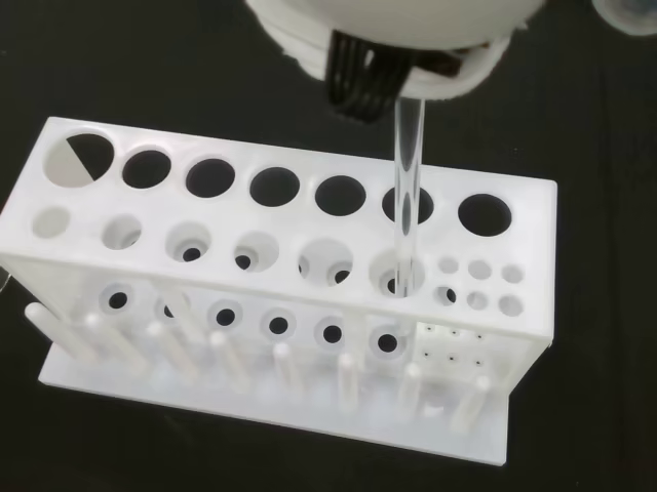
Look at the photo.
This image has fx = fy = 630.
the white test tube rack at (278,278) distance from lens ... 24.9 centimeters
point (510,477) distance from the white test tube rack at (278,278) ... 14.8 centimeters
direct distance point (406,459)–point (260,148) ... 16.1 centimeters
distance camera to point (510,477) ... 29.4 centimeters
